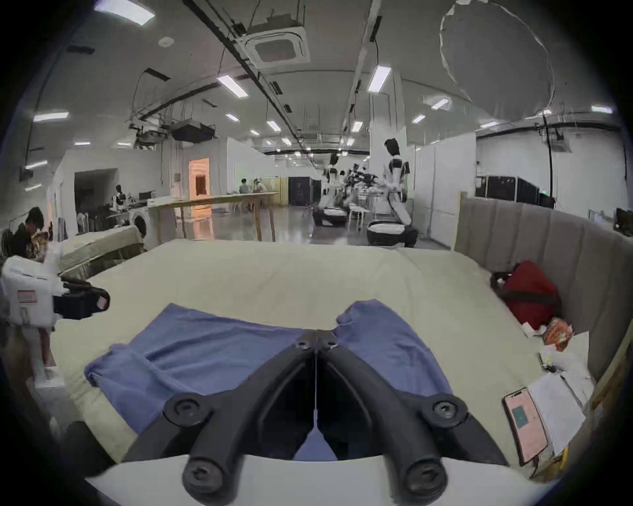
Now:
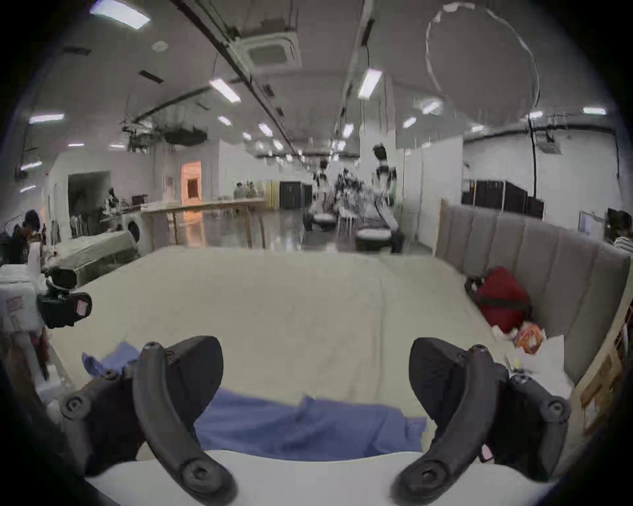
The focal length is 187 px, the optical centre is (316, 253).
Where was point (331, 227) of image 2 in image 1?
[342, 223]
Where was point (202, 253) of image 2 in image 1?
[210, 246]
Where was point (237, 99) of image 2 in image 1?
[245, 95]
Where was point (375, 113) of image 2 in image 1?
[384, 109]
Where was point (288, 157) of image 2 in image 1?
[296, 153]
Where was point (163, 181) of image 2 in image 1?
[170, 178]
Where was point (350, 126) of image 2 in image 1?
[359, 123]
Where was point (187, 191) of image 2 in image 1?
[195, 187]
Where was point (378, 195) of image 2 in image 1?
[391, 189]
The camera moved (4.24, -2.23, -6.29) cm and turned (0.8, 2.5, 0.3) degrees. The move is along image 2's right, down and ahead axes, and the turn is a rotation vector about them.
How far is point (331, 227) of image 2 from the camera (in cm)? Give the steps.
In image 1: (342, 223)
Lens distortion: small
Without the rotation = (342, 223) rotated by (-0.8, -2.5, -0.3) degrees = (334, 226)
Shift in x = 334 − 331 = 3 px, too small to triangulate
Depth by eye ≈ 388.6 cm
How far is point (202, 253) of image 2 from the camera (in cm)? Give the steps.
In image 1: (210, 246)
Lens distortion: too large to triangulate
Depth by eye ≈ 105.8 cm
